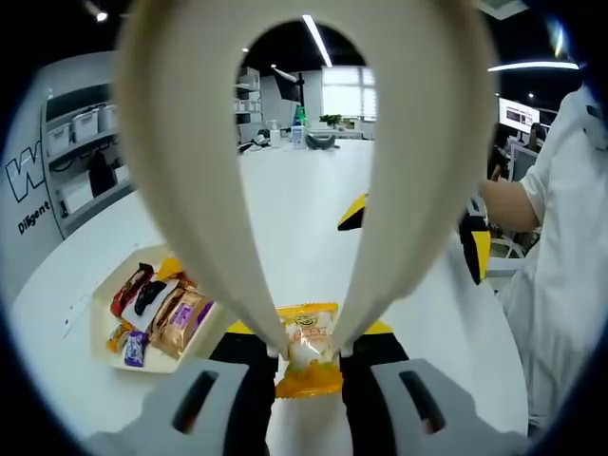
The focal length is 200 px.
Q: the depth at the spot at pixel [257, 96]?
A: ~362 centimeters
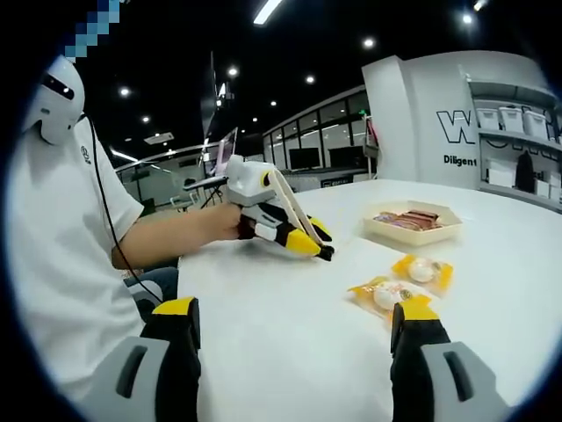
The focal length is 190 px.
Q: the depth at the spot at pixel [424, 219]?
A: ~29 centimeters
